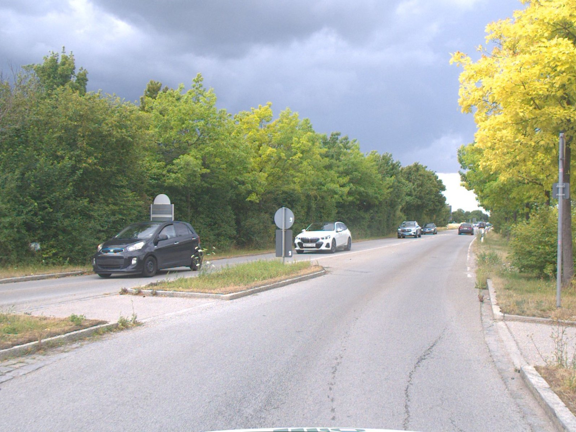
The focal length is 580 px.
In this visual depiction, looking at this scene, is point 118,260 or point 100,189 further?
point 100,189

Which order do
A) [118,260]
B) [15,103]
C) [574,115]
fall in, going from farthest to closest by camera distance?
[15,103] > [118,260] > [574,115]

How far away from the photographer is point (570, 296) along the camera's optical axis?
9.69 m

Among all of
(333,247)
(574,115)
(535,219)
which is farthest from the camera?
(333,247)

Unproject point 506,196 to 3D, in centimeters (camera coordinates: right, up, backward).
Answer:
(1094, 92, -2911)

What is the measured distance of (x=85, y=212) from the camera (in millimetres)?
19046

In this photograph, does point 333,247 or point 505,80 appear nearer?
point 505,80

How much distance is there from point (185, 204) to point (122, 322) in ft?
61.9

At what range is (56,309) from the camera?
9.10 m

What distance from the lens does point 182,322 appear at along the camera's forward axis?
8.03 metres

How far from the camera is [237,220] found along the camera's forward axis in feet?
114

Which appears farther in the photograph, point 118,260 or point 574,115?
point 118,260

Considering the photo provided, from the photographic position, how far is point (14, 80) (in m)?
16.9

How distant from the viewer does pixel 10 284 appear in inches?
522

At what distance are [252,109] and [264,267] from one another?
2153cm

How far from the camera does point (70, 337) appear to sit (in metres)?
6.80

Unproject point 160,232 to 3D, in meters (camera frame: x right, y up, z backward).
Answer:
(-3.89, -0.47, -17.69)

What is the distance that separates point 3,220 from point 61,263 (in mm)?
2527

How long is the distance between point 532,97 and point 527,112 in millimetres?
264

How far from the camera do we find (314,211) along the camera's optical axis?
41.9 m

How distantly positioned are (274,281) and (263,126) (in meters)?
23.6

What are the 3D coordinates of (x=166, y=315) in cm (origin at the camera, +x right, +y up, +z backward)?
(-177, -138, -846)

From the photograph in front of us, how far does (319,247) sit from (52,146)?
529 inches
